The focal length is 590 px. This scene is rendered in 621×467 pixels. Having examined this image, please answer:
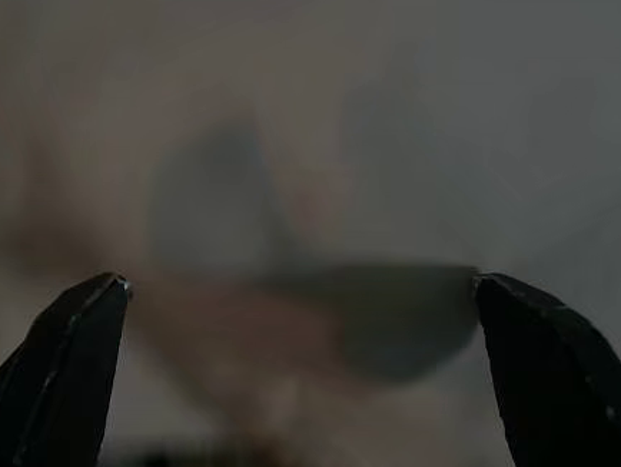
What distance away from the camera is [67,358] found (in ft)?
0.25

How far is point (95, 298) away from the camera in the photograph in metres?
0.10

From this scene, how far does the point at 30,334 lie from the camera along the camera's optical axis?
0.275 ft

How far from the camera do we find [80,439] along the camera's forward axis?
7.9 centimetres

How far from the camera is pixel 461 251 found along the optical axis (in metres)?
0.12

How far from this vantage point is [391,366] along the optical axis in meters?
0.12

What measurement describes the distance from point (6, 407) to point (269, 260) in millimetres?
56

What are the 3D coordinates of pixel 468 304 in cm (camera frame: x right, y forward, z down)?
(3.0, 11.3, 1.3)

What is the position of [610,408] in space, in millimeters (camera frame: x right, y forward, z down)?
(37, 75, 22)

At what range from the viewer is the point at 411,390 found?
0.401ft

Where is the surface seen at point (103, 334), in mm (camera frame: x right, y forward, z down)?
(-35, 97, 17)

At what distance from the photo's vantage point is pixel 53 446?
0.07m

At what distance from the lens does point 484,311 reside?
112mm
